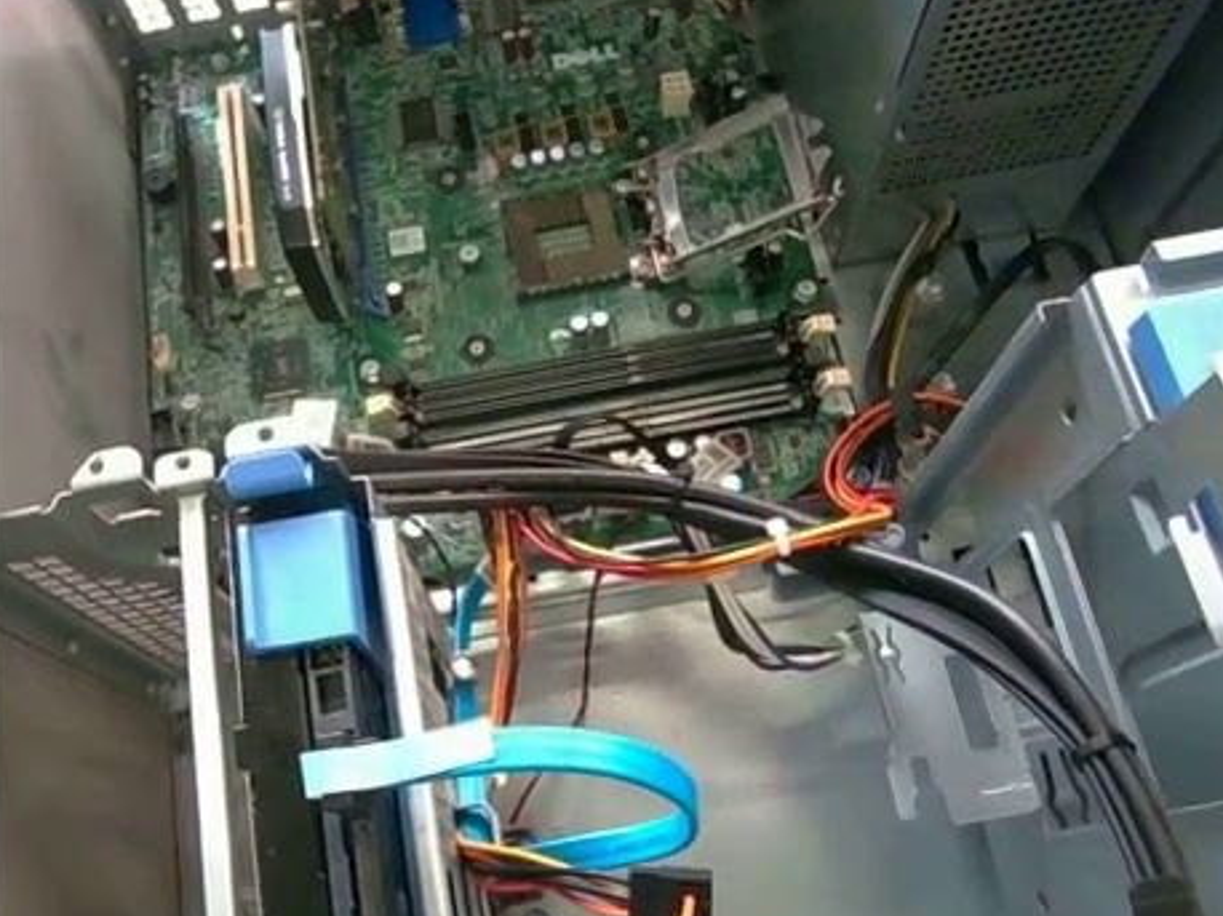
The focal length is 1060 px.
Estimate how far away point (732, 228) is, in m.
0.383
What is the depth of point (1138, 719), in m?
0.222
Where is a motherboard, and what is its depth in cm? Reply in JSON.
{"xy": [532, 222], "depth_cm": 39.2}
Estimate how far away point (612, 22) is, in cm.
41.9
